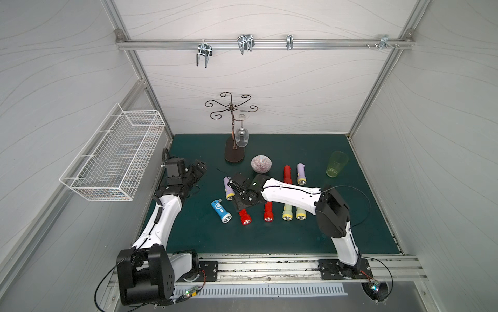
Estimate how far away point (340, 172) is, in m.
1.029
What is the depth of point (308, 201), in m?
0.520
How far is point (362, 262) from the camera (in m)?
0.774
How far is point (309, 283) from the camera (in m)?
0.734
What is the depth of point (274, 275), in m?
0.744
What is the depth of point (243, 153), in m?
1.124
